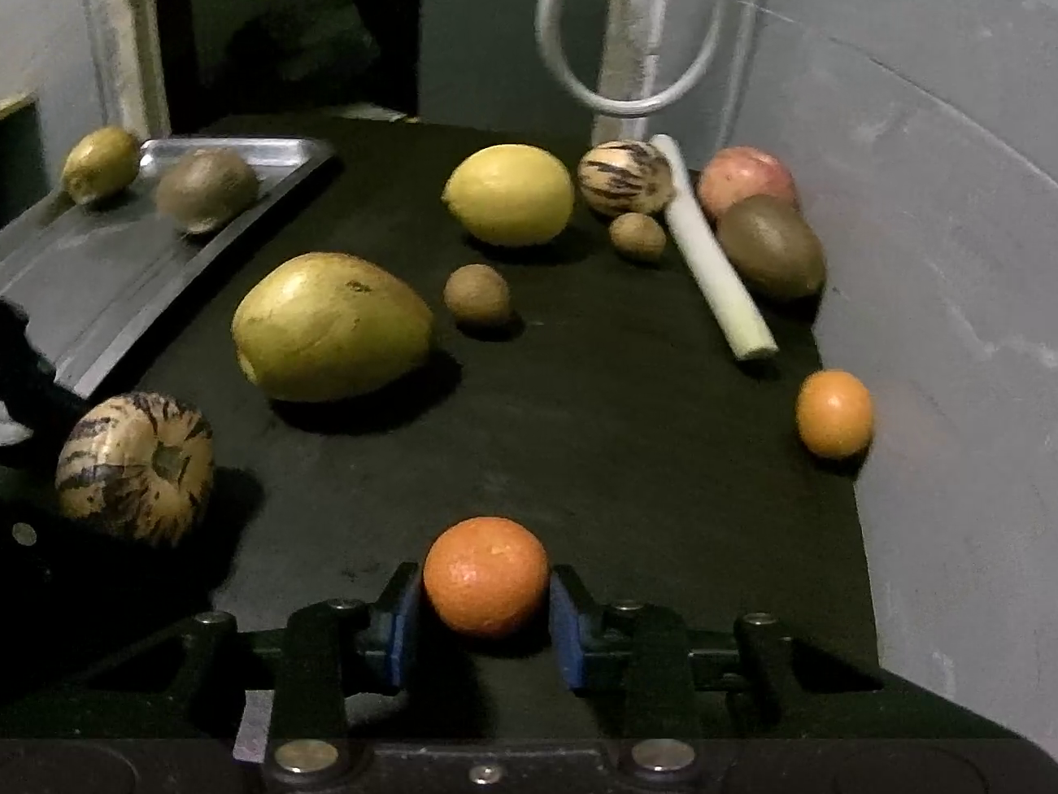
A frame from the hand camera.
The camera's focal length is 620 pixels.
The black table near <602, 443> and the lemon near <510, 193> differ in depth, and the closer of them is the black table.
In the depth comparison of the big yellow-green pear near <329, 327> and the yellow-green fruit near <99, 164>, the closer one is the big yellow-green pear.
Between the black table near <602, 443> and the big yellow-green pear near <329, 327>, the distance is 10.3 centimeters.
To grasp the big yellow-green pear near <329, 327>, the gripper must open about 6.7 centimeters.
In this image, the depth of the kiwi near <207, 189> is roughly 28.2 centimeters.
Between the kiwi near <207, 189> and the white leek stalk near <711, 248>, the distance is 26.2 centimeters.
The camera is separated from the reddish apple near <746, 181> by 31.0 centimeters.
